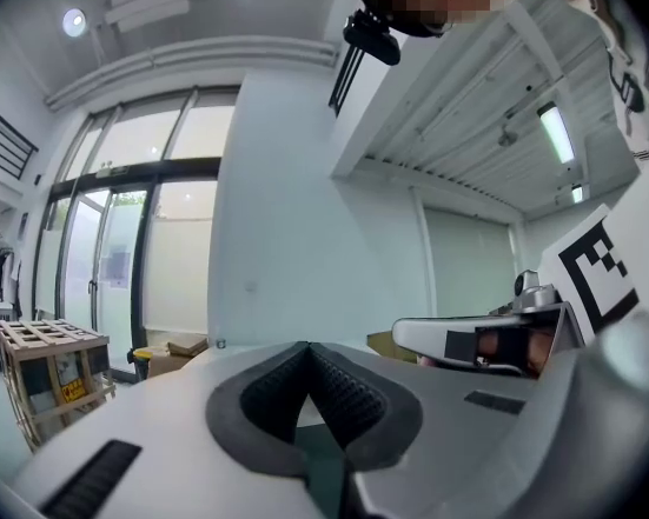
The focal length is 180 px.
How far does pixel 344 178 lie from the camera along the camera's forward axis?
6.178ft

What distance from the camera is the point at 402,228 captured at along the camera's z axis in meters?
2.023

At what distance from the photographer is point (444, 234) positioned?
2.548 metres

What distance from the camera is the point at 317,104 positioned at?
78.86 inches

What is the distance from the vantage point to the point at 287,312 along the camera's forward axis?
1.483m

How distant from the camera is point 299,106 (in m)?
1.907

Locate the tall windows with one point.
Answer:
(127,238)

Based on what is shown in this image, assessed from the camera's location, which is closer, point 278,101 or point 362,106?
point 362,106

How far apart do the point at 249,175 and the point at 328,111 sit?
153.3cm

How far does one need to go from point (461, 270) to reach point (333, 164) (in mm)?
2556

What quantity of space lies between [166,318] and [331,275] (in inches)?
69.96

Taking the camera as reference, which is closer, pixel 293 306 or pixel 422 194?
pixel 293 306

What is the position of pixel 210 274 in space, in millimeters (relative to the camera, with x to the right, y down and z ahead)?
(-959, 134, 1319)

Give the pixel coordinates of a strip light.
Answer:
(555,132)

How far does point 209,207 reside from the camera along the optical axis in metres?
1.710

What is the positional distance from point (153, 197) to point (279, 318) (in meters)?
2.008

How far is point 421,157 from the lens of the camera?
187.5 centimetres

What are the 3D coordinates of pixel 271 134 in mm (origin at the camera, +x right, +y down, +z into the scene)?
(-578, -1430, 1714)

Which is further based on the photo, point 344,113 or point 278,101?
point 278,101
